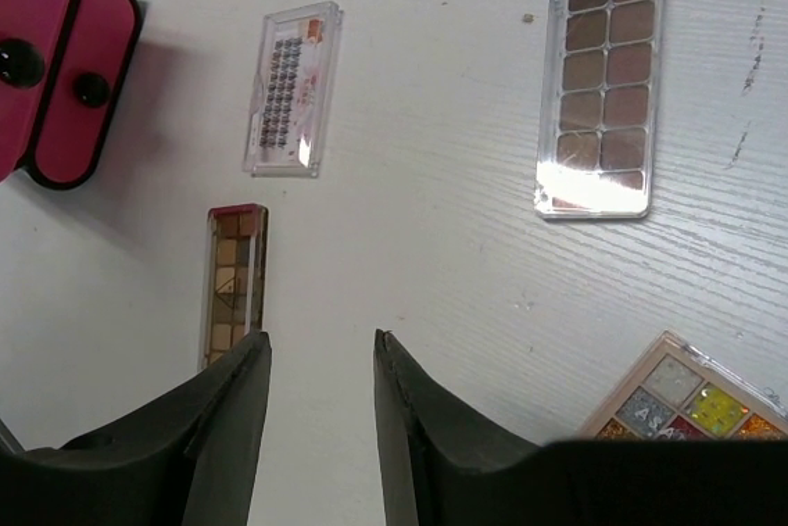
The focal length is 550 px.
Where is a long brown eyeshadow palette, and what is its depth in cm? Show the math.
Pixel: (604, 25)
Edge pixels: (545, 78), (656, 87)
Size in the image = sqrt((656 - 545)^2 + (87 - 78)^2) = 111 px
Physical size ≈ 5.3 cm
Depth = focal length * physical size / size in the image = 550 * 5.3 / 111 = 26.3 cm
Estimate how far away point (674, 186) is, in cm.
25.0
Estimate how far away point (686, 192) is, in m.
0.247
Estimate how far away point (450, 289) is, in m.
0.309
